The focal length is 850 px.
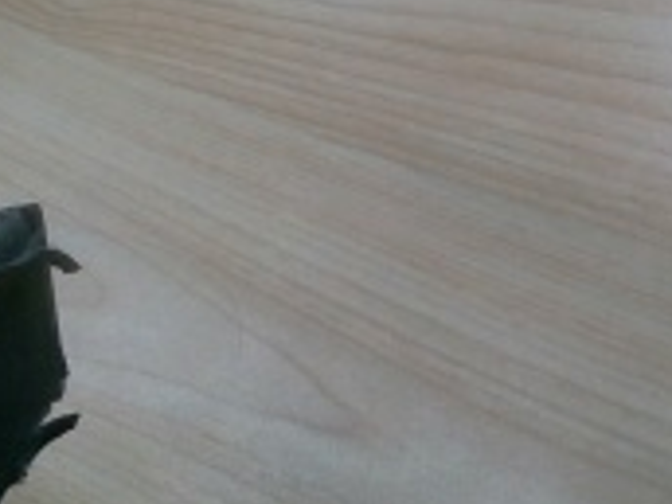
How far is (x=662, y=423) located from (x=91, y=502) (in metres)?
0.084

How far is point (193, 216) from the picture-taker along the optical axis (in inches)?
6.08

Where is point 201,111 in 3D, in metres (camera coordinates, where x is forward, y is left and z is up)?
(0.170, 0.027, 0.028)

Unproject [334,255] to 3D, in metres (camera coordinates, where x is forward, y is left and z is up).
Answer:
(0.147, 0.000, 0.000)

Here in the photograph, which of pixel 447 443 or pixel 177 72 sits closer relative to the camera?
pixel 447 443

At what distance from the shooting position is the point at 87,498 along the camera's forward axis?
12.7cm

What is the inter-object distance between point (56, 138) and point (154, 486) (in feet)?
0.248

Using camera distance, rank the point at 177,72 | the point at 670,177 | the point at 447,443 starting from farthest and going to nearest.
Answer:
the point at 177,72 > the point at 670,177 > the point at 447,443

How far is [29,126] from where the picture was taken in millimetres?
171

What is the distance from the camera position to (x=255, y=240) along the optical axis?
0.151m

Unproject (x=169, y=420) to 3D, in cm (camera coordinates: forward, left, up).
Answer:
(13.2, 2.5, -2.5)

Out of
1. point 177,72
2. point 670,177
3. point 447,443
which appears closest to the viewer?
point 447,443

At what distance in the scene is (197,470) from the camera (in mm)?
127

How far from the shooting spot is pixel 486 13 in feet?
0.596

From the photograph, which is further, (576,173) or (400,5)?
(400,5)

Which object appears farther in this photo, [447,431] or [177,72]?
[177,72]

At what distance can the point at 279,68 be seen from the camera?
0.176 meters

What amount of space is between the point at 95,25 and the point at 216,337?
8.7 centimetres

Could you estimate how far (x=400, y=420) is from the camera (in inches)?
5.08

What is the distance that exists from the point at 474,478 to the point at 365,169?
61 millimetres

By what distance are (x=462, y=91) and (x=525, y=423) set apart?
0.071m

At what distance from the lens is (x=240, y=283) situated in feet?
0.478

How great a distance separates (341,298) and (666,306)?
2.10 inches
